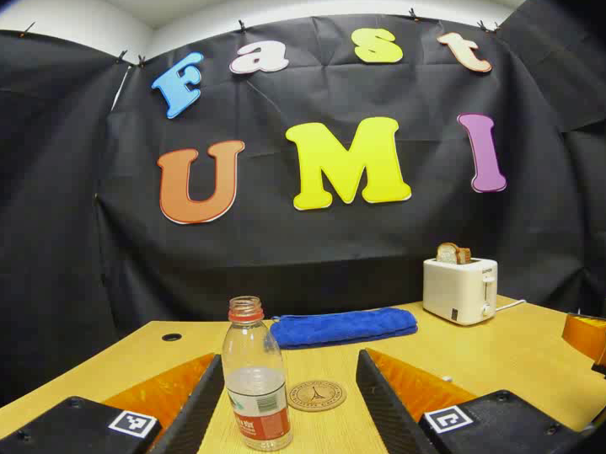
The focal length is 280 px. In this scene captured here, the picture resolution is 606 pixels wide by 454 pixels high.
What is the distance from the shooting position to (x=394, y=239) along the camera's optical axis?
701mm

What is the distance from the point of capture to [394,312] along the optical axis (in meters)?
0.570

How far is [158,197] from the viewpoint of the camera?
2.449 ft

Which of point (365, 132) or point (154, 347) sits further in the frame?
point (365, 132)

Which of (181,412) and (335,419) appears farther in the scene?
(335,419)

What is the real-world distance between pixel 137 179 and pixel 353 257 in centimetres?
73.3

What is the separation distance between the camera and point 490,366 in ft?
0.994

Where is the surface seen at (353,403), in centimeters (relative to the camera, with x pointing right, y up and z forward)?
(7.2, -26.8, 28.2)

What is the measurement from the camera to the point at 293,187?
2.432 ft

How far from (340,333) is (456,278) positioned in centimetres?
29.8

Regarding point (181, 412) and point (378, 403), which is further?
point (378, 403)

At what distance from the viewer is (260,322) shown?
0.201 metres

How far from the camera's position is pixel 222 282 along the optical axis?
0.714 m

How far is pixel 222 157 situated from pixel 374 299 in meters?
0.660

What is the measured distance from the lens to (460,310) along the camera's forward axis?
504mm

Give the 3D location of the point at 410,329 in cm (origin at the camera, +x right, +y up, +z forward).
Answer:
(23.9, -25.3, 51.5)

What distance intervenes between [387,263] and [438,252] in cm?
14.8

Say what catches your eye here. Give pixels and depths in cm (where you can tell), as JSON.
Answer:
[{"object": "white toaster", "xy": [460, 290], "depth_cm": 51.0}, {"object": "clear water bottle", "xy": [256, 374]}, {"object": "wooden table", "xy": [512, 357]}, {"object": "round coaster", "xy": [316, 396], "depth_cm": 30.3}, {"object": "folded blue towel", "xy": [343, 326], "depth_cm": 53.3}]
